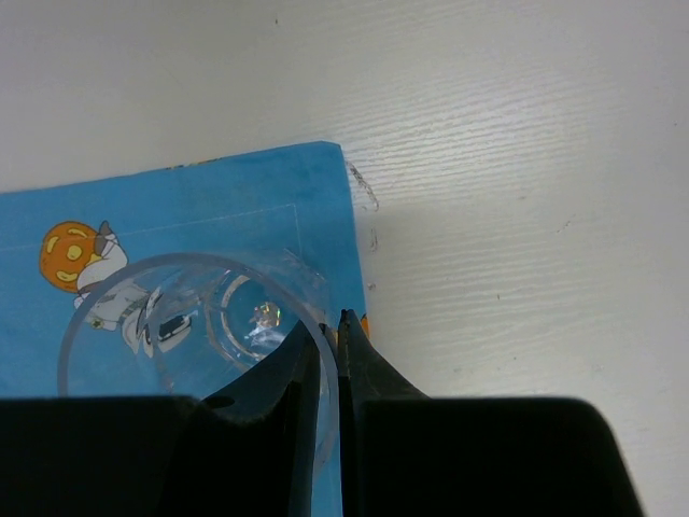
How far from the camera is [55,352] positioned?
22.3 cm

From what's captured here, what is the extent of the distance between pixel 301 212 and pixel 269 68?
69mm

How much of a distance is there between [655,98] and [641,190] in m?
0.041

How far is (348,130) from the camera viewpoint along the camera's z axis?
20.1 cm

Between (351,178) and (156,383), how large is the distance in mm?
142

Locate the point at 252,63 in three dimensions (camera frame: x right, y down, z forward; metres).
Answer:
(-0.044, -0.094, 0.199)

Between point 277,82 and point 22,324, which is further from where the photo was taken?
point 22,324

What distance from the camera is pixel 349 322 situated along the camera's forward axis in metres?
0.132

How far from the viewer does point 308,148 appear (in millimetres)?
202

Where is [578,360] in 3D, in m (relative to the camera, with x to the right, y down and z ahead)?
(0.116, 0.049, 0.212)

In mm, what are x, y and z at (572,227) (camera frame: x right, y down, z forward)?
(108, -16, 202)

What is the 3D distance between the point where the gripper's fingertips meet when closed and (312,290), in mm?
60

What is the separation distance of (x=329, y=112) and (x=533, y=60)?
0.096 meters

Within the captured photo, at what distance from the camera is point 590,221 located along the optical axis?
202 mm

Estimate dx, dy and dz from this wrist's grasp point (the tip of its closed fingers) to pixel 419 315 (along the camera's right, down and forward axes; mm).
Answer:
(41, 7, 63)

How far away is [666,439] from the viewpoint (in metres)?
0.215

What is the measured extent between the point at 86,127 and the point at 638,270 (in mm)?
279

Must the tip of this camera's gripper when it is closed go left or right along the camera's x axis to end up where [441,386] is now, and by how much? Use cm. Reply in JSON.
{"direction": "right", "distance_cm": 5.4}

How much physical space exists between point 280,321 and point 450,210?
99mm

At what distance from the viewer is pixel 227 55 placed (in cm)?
20.0

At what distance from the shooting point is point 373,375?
0.086 m

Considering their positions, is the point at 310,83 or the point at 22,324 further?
the point at 22,324

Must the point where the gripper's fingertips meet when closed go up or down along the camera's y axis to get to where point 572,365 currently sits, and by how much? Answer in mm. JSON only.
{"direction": "down", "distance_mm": 33}

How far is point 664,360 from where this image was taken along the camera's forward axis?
0.210 meters
